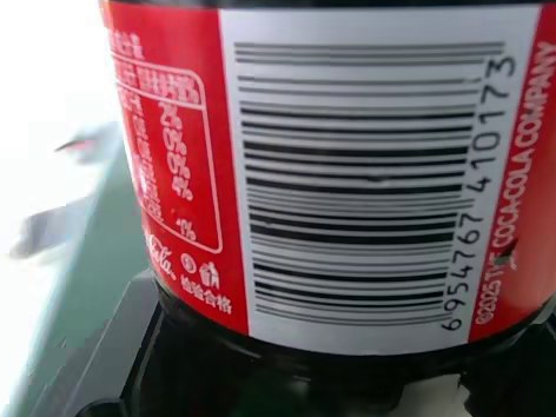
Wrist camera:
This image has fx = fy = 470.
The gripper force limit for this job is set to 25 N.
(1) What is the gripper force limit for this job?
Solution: 25 N
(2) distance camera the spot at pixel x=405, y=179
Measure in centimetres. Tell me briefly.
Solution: 5.1 cm from the camera.
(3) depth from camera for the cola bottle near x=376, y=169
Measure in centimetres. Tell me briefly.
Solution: Around 5.1 cm.
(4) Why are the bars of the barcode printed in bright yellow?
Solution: They are dark, not yellow.
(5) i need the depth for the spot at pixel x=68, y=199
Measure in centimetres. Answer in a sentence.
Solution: The spot at pixel x=68, y=199 sits about 31.5 cm away.
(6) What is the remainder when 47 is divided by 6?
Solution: The remainder is 5.
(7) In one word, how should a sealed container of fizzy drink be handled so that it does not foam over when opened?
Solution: Gently
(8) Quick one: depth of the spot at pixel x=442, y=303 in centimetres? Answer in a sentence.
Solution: The depth is 5.5 cm.
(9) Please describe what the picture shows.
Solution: The picture shows a close-up of a red Coca-Cola label with a white barcode panel and Chinese text, with a blurred green and white background at the left.
